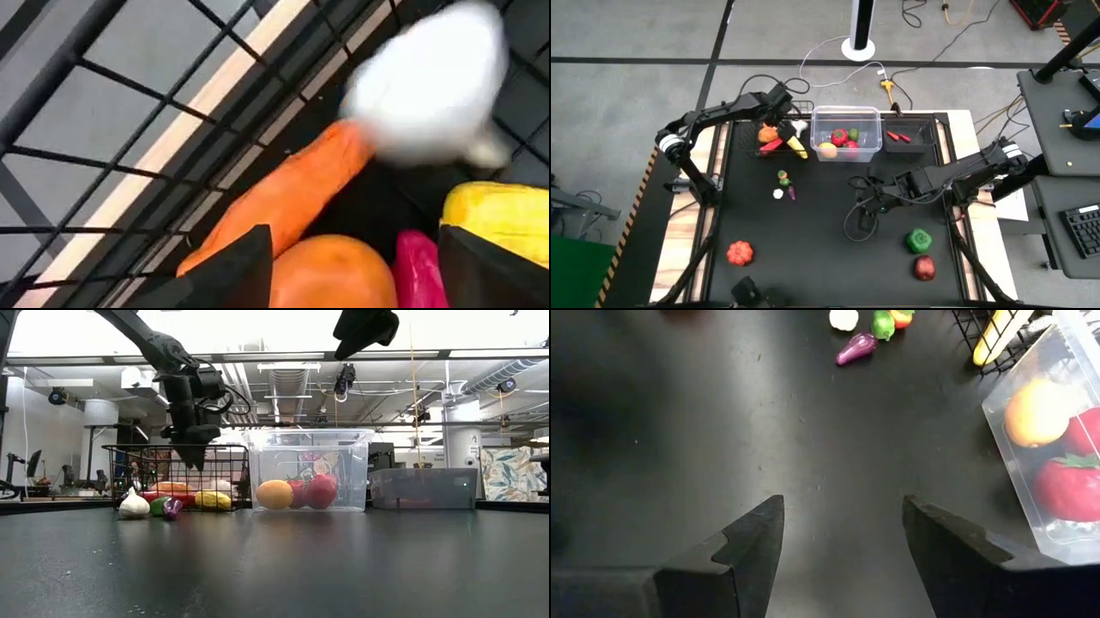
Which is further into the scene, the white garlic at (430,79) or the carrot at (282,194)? Farther: the carrot
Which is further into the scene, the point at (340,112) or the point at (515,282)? Farther: the point at (340,112)
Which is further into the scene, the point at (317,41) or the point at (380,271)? Farther: the point at (317,41)
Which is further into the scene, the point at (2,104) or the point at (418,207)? Farther: the point at (2,104)
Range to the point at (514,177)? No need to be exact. Close to 17 centimeters.
